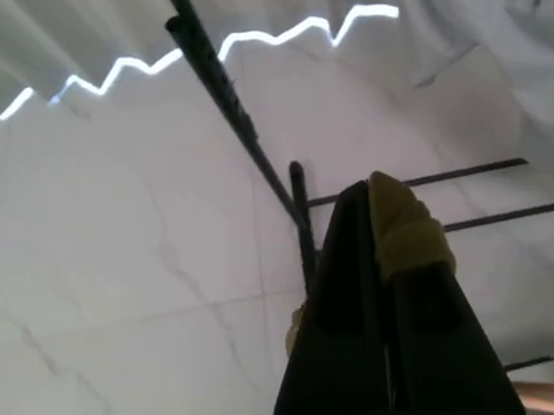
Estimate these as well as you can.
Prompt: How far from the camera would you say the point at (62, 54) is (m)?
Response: ~1.43 meters.

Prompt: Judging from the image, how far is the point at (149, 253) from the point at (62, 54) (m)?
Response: ~0.68 meters.

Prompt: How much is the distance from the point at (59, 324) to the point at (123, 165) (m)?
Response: ~0.48 meters.

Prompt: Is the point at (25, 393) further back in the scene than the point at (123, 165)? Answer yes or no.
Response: No.

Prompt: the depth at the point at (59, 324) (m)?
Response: ~1.25 meters.

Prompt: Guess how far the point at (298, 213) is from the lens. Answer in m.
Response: ~1.18 meters.

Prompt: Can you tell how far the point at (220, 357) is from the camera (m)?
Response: ~1.12 meters.

